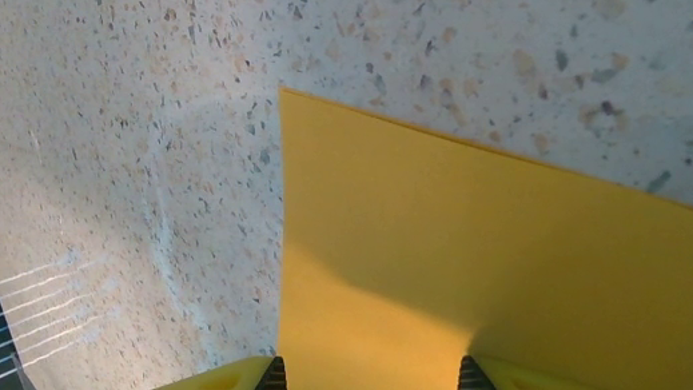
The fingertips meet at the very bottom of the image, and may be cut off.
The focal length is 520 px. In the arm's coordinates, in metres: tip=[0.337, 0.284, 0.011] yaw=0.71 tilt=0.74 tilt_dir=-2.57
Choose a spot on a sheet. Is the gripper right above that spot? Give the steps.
Sheet: pixel (473, 249)
Spot straight below the gripper: (412, 352)
Offset right in the image ≈ 0.012 m
Offset up in the image ≈ 0.026 m
Image right, in the arm's axes = (cos(yaw), sin(yaw)) = (cos(0.71), sin(0.71)) = (0.758, 0.652)
Image up, in the arm's axes = (-sin(yaw), cos(yaw)) = (-0.652, 0.758)
Move = offset right × image right + offset up × image up = 0.012 × (0.758, 0.652) + 0.026 × (-0.652, 0.758) = (-0.008, 0.028) m
Target = tip + move = (0.337, 0.284) + (-0.008, 0.028) = (0.329, 0.312) m
Length of the move = √((-0.008)² + 0.028²) = 0.029 m
Lined up (within 0.02 m)? 0.029 ≥ 0.02, so no
